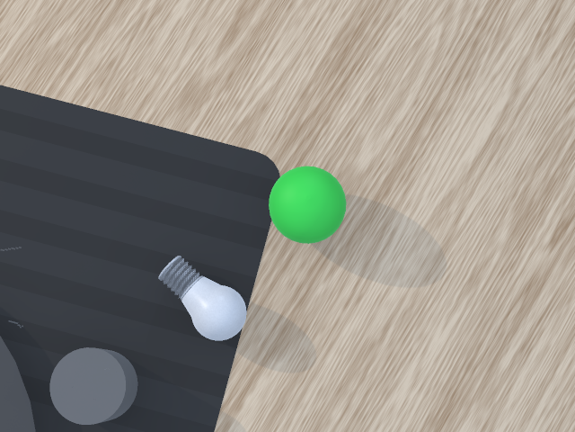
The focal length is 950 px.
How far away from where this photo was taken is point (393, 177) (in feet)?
1.67

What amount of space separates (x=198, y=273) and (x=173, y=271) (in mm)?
13

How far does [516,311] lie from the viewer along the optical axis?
49.8 cm

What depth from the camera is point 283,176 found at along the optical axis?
18.91 inches

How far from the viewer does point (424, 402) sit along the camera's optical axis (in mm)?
490

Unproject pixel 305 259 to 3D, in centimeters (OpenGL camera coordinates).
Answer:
(0.9, -2.3, -50.3)

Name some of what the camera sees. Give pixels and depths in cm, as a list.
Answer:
- ball [307,204]: 46.7 cm

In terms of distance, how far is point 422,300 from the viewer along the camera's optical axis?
49.9 centimetres

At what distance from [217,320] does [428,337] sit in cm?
11.2

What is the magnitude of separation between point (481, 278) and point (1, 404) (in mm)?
255

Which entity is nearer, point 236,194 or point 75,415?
point 75,415

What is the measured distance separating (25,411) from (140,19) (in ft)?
0.72

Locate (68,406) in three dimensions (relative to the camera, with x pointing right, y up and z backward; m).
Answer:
(-0.105, -0.091, -0.453)

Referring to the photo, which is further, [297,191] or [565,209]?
[565,209]

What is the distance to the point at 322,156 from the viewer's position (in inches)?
20.16

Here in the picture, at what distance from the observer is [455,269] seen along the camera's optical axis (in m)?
0.50

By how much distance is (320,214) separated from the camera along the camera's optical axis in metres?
0.47
